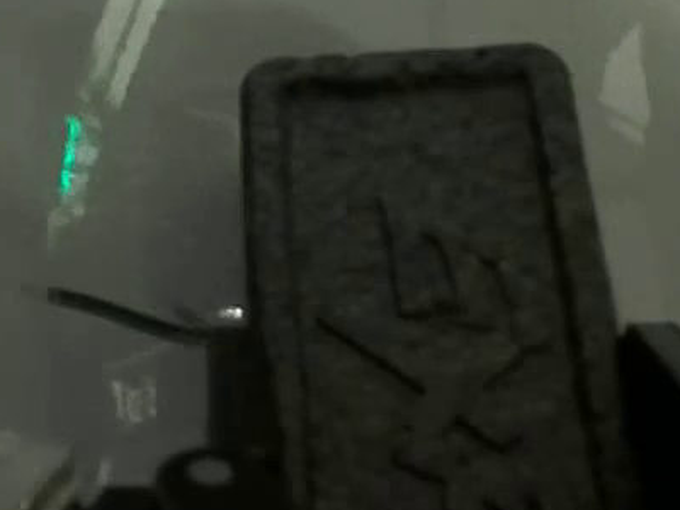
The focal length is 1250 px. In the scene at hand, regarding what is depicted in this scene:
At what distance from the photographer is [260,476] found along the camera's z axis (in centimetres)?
12.3

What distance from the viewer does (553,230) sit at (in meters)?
0.172

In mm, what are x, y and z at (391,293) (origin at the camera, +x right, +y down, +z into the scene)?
(7, 5, 167)

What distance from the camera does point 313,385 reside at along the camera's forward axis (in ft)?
0.526

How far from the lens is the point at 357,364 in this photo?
0.162 meters

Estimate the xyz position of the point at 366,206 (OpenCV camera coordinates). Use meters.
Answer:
(0.003, -0.007, 0.173)

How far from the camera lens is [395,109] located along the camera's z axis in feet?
0.593

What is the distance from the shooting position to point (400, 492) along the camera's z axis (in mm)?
154

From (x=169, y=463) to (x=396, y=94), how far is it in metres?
0.077

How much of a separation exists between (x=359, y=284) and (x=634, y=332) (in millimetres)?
37

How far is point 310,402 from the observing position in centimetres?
15.9

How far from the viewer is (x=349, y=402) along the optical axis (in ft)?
0.523

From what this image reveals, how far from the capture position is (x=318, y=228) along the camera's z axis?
0.565 feet

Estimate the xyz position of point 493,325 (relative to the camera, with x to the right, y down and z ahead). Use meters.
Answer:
(0.020, 0.009, 0.166)
